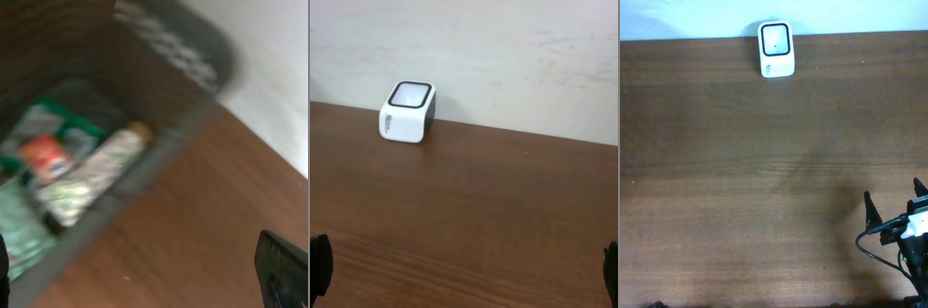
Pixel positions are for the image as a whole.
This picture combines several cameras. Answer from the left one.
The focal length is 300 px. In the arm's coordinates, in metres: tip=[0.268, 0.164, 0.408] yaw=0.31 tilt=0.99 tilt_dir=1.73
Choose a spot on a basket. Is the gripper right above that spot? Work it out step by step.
Basket: at (174, 41)
Going straight down, the gripper lands at: (73, 297)
Gap right in the picture: about 0.096 m
Gap up in the picture: about 0.309 m
Picture right, in the arm's axes = (cos(yaw), sin(yaw)) = (cos(0.31), sin(0.31)) = (0.952, 0.305)
Picture up, in the arm's axes = (-sin(yaw), cos(yaw)) = (-0.305, 0.952)
Move = gap right * picture right + gap up * picture up = 0.096 * (0.952, 0.305) + 0.309 * (-0.305, 0.952) = (-0.003, 0.323) m
New position = tip + move = (0.268, 0.164) + (-0.003, 0.323) = (0.265, 0.487) m
Distance to move = sqrt((-0.003)^2 + 0.323^2) = 0.323 m
Lined up (within 0.02 m)? 0.323 >= 0.02, so no
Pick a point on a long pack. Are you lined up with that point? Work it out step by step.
Long pack: at (96, 170)
Going straight down, the gripper lands at: (73, 297)
Gap right in the picture: about 0.016 m
Gap up in the picture: about 0.185 m
Picture right, in the arm's axes = (cos(yaw), sin(yaw)) = (cos(0.31), sin(0.31)) = (0.952, 0.305)
Picture up, in the arm's axes = (-sin(yaw), cos(yaw)) = (-0.305, 0.952)
Move = gap right * picture right + gap up * picture up = 0.016 * (0.952, 0.305) + 0.185 * (-0.305, 0.952) = (-0.041, 0.181) m
New position = tip + move = (0.268, 0.164) + (-0.041, 0.181) = (0.227, 0.345) m
Distance to move = sqrt((-0.041)^2 + 0.181^2) = 0.186 m
Lined up (within 0.02 m)? 0.186 >= 0.02, so no
